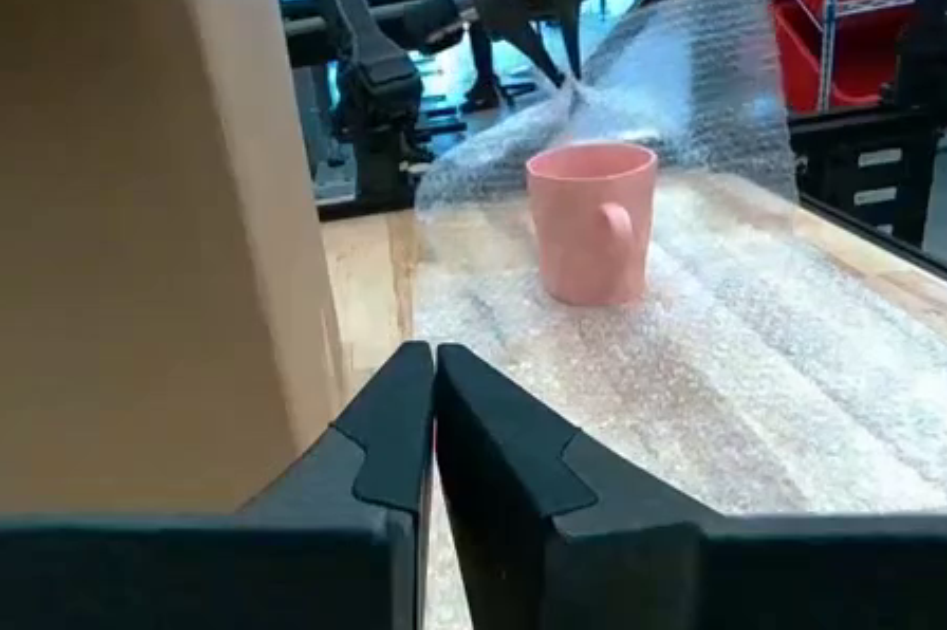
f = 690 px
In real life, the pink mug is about 11.3 centimetres long.
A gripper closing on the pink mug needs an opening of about 7.2 centimetres.
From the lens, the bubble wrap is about 35.0 centimetres away.
